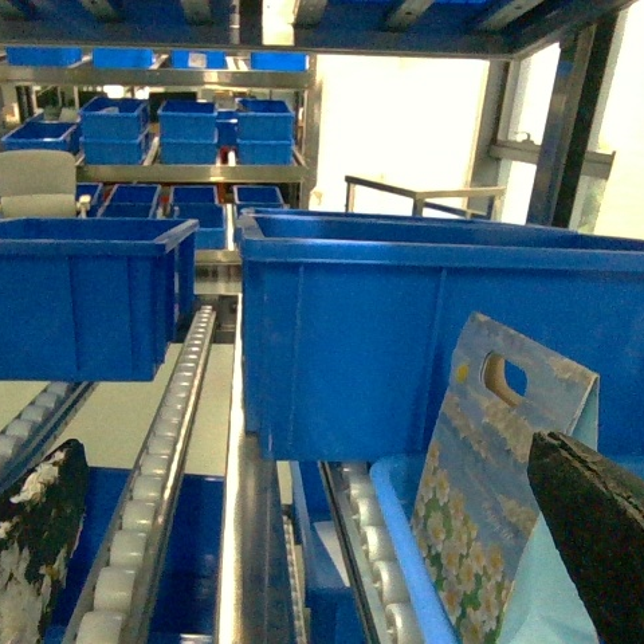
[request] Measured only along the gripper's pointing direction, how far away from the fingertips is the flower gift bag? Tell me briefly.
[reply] That'd be 0.085 m.
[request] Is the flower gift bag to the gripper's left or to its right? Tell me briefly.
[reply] It's right for the flower gift bag.
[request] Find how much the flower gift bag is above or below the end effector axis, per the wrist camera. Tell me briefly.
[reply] 0.156 m down in the wrist view.
